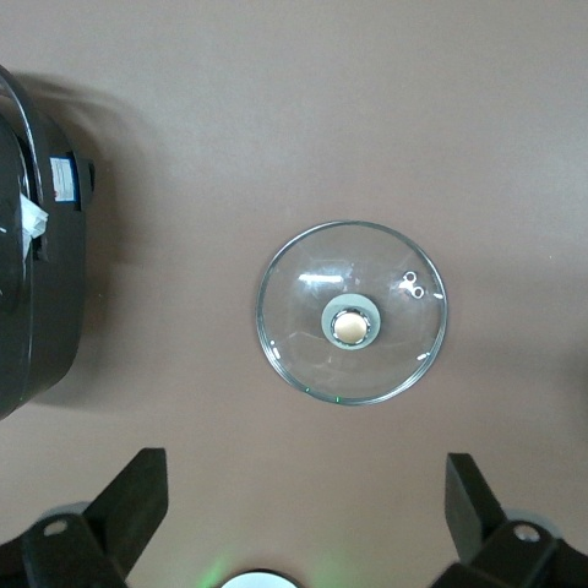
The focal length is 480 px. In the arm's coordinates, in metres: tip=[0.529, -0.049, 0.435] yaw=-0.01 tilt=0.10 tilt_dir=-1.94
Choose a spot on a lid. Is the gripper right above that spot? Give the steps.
Lid: pixel (353, 300)
Where the gripper would land: (341, 284)
Offset right in the image ≈ 0.015 m
Offset up in the image ≈ -0.017 m
Image right, in the arm's axes = (cos(yaw), sin(yaw)) = (cos(-0.01), sin(-0.01)) = (1.000, -0.010)
Image up, in the arm's axes = (-sin(yaw), cos(yaw)) = (0.010, 1.000)
Move = offset right × image right + offset up × image up = 0.015 × (1.000, -0.010) + (-0.017) × (0.010, 1.000) = (0.015, -0.017) m
New position = tip + move = (0.529, -0.049) + (0.015, -0.017) = (0.544, -0.066) m
Length of the move = √(0.015² + (-0.017)²) = 0.023 m
Lined up (within 0.02 m)? 0.023 ≥ 0.02, so no
